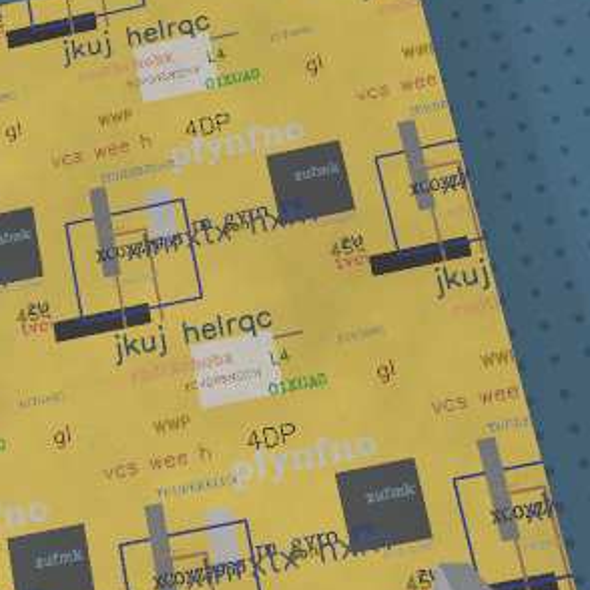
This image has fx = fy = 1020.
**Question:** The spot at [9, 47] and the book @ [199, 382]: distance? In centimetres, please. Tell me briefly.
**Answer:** The spot at [9, 47] and the book @ [199, 382] sit about 10.7 centimetres from each other.

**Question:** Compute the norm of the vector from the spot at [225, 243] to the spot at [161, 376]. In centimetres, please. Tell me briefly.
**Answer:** The straight-line distance between the spot at [225, 243] and the spot at [161, 376] is 3.8 centimetres.

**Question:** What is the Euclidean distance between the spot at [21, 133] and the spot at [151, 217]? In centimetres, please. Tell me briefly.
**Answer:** The straight-line distance between the spot at [21, 133] and the spot at [151, 217] is 4.4 centimetres.

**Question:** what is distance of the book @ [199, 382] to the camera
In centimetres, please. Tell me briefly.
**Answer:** Looking through the camera, the book @ [199, 382] is about 26.0 centimetres away.

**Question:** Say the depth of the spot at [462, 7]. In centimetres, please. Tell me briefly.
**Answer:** From the lens, the spot at [462, 7] is about 29.0 centimetres away.

